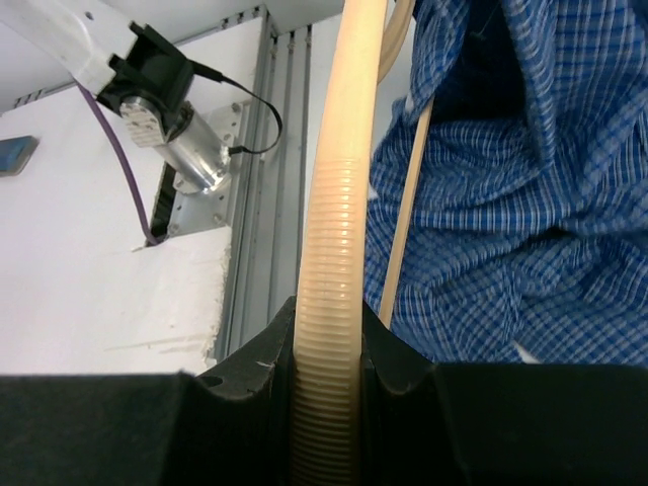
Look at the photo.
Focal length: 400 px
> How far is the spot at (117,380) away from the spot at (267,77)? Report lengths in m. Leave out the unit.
0.616
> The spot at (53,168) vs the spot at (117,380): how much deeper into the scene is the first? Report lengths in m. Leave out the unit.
0.631
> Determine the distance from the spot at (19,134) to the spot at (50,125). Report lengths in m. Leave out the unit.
0.083
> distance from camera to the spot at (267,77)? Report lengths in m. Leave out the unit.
0.587
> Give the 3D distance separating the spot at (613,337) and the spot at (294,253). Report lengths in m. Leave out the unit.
0.280
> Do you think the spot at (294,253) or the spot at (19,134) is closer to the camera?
spot at (294,253)
